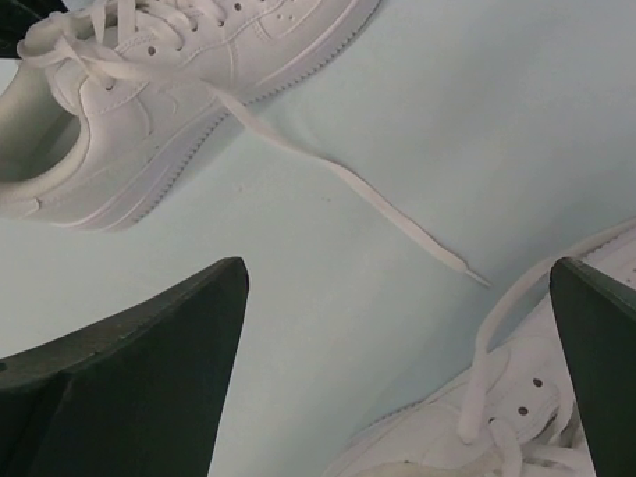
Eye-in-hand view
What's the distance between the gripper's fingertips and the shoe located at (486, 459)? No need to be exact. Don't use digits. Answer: One hundred one millimetres.
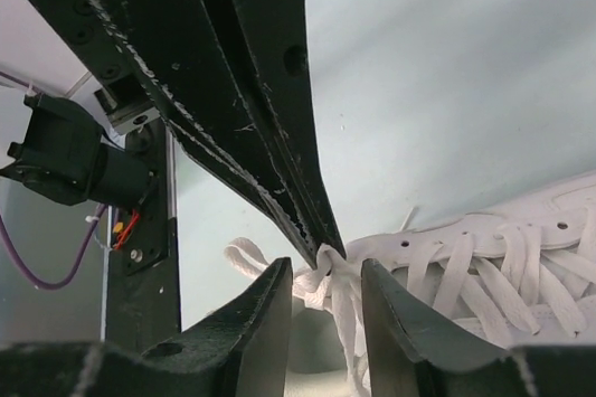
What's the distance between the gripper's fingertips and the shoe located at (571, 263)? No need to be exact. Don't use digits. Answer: Ninety-seven millimetres.
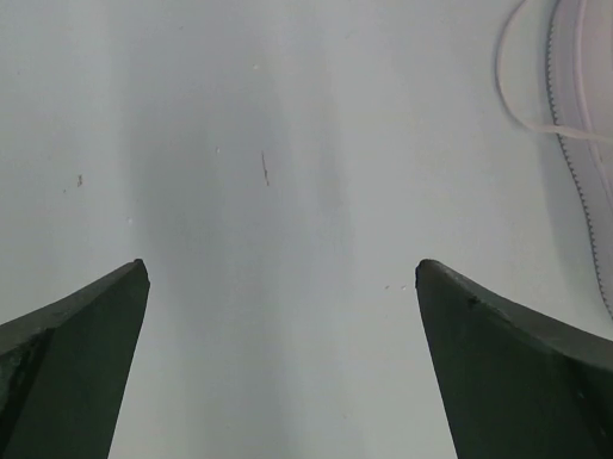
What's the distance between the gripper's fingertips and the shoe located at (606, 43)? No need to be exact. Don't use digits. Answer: Two hundred seventy-eight millimetres.
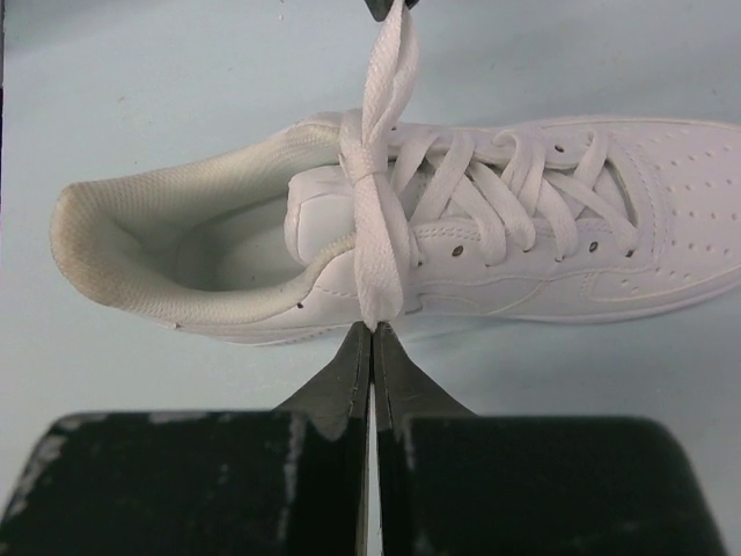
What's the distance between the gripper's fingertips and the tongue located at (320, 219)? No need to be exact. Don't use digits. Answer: Forty millimetres.
